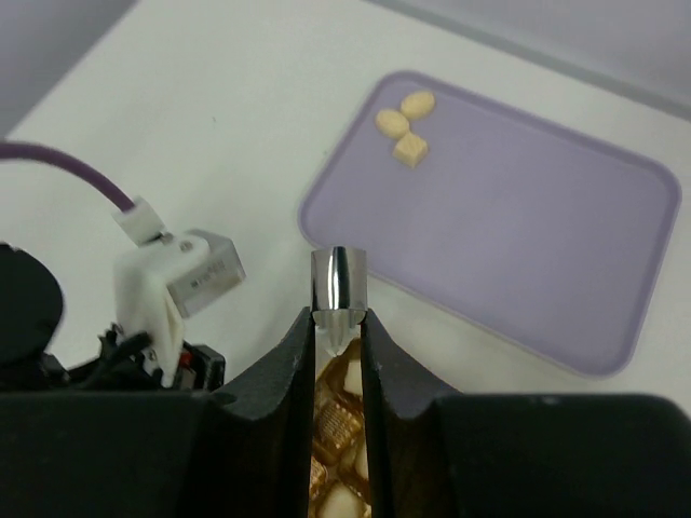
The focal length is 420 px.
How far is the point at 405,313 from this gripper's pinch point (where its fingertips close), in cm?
22.8

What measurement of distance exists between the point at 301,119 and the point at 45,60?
33.9 cm

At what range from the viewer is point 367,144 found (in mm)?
428

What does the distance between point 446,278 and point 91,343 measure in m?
0.323

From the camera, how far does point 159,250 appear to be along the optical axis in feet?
0.698

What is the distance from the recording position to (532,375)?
1.130 ft

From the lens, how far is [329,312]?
0.428 ft

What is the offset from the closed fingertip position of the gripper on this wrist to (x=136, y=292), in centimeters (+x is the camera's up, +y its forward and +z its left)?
(0.4, 5.8, 10.0)

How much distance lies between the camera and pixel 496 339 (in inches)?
14.01

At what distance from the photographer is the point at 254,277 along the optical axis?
0.387 m

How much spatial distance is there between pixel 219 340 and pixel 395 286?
162mm

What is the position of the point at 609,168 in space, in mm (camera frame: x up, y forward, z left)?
(88, 404, -257)

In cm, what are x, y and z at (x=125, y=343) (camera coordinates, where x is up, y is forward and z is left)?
(-4.0, 20.1, 10.5)

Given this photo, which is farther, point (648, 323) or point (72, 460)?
point (648, 323)

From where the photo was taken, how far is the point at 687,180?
0.398 metres

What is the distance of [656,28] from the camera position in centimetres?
39.4

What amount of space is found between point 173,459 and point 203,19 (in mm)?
586

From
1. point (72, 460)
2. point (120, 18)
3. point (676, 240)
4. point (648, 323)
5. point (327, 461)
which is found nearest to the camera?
point (72, 460)

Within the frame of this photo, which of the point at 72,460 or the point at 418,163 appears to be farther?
the point at 418,163

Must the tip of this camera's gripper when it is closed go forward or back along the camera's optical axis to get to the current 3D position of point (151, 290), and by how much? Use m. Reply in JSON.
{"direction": "forward", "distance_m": 0.048}

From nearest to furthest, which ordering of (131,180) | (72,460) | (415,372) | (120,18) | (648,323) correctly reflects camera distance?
(72,460), (415,372), (648,323), (131,180), (120,18)

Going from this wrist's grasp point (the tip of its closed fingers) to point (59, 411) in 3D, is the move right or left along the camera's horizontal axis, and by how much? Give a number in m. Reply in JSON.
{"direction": "left", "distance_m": 0.021}

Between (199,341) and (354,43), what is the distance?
1.197 ft

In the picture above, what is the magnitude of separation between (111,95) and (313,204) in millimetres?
277

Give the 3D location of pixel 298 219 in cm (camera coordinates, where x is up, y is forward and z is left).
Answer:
(3.8, 39.9, 4.3)

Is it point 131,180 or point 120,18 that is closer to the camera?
point 131,180

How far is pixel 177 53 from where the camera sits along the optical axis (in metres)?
0.490
